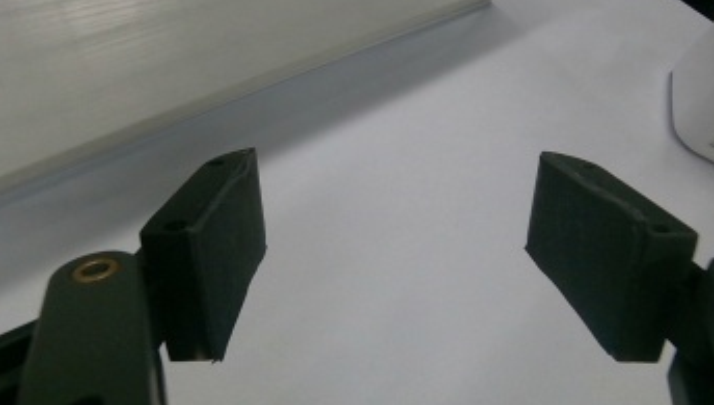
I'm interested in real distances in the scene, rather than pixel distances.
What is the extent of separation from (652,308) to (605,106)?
31.3 cm

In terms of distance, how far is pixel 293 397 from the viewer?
0.627 ft

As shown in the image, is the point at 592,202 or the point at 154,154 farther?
the point at 154,154

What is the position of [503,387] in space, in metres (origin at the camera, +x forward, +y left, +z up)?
(0.212, -0.069, -0.087)

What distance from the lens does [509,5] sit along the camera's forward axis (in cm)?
38.5

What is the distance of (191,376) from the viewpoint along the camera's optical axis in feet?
0.615

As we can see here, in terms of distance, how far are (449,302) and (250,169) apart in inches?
6.17

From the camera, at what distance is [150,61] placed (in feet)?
0.825

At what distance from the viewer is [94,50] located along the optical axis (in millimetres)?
247

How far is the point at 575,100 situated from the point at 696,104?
0.268 feet

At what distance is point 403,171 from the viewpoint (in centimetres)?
26.7

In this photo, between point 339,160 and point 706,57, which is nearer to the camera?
point 339,160

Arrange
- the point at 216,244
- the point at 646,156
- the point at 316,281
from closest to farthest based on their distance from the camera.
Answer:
1. the point at 216,244
2. the point at 316,281
3. the point at 646,156

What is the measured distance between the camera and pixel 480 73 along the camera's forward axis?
1.078 ft

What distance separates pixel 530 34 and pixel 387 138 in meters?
0.186

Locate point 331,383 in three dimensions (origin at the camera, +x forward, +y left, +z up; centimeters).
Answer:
(19.7, 1.1, -7.8)

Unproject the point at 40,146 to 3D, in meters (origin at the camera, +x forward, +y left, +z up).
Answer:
(0.213, 0.149, 0.026)

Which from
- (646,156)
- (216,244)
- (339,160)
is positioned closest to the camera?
(216,244)

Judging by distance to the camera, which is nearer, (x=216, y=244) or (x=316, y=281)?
(x=216, y=244)

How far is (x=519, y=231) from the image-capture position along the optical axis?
0.261 m

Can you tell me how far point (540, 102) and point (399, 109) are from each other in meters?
0.113

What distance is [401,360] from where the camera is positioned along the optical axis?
0.209 meters

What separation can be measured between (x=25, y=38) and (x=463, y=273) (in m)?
0.266
